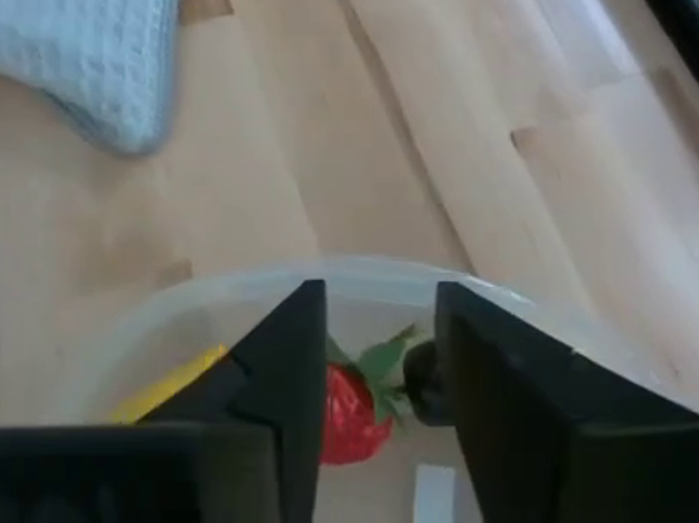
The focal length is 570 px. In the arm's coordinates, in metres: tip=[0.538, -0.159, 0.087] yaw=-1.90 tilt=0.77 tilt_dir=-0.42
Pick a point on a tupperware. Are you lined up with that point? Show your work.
Tupperware: at (376, 291)
Going straight down, the gripper lands at: (356, 358)
Error right in the image: about 0.008 m
Error up in the image: about 0.025 m
Image right, in the arm's axes = (cos(yaw), sin(yaw)) = (cos(-1.90), sin(-1.90)) = (-0.323, -0.946)
Image up, in the arm's axes = (-sin(yaw), cos(yaw)) = (0.946, -0.323)
Move = error right * image right + error up * image up = 0.008 * (-0.323, -0.946) + 0.025 * (0.946, -0.323) = (0.021, -0.016) m
Goal = tip + move = (0.538, -0.159) + (0.021, -0.016) = (0.559, -0.175) m
Distance to move = sqrt(0.021^2 + (-0.016)^2) = 0.026 m
Lined up (within 0.02 m)? 0.026 >= 0.02, so no
